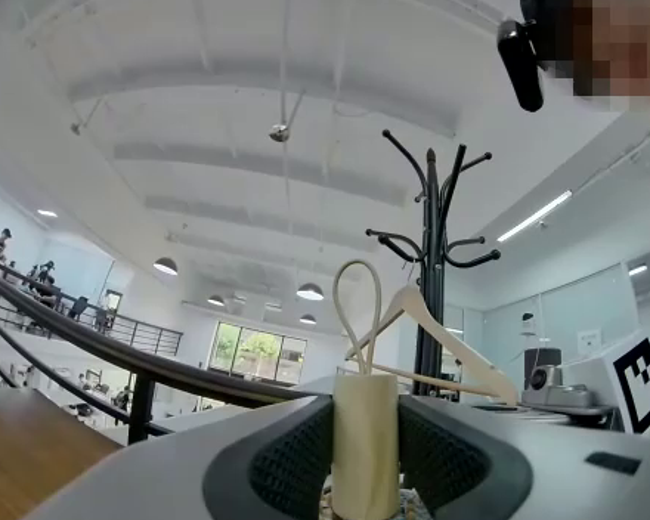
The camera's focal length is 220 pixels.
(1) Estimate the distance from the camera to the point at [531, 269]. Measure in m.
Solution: 2.44 metres.
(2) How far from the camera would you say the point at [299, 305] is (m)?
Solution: 6.56 metres.
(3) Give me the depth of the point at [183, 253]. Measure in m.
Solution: 5.54 metres.
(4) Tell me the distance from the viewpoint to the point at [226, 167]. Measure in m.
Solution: 3.41 metres.
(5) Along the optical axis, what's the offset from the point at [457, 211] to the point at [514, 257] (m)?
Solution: 0.96 metres.
